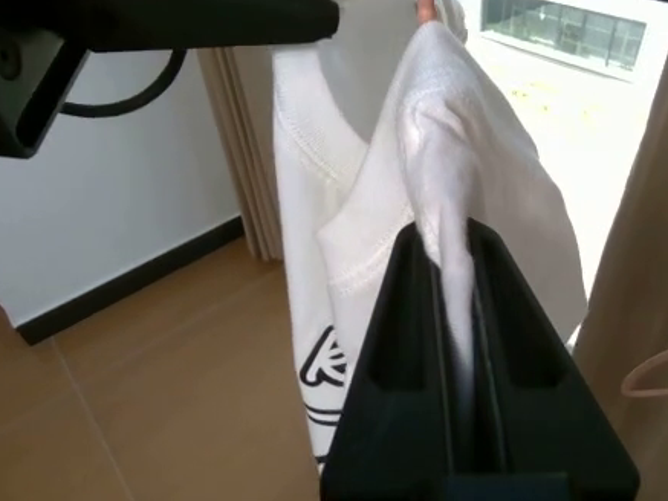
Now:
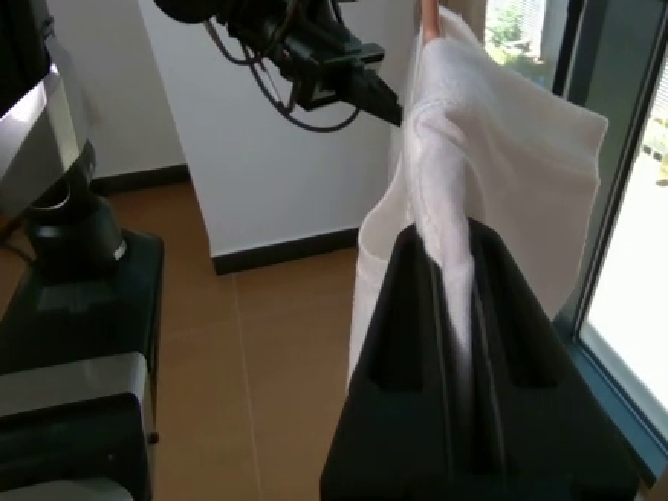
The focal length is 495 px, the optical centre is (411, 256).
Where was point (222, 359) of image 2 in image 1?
[74, 439]
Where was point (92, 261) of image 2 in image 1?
out of view
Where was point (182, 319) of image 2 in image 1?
[2, 415]
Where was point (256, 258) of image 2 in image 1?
[70, 311]
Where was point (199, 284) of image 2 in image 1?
[10, 362]
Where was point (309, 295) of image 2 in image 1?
[151, 328]
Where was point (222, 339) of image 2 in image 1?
[65, 417]
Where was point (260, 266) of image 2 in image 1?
[79, 317]
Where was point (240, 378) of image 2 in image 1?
[105, 449]
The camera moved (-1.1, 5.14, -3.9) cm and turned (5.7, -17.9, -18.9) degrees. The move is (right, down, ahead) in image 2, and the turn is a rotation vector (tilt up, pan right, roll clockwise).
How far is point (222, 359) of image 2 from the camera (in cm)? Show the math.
Same point in image 1: (74, 439)
Lens distortion: too large to triangulate
Estimated depth ≈ 145.9 cm
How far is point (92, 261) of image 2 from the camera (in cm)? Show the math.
Same point in image 1: out of view, so can't triangulate
Estimated depth ≈ 51.0 cm
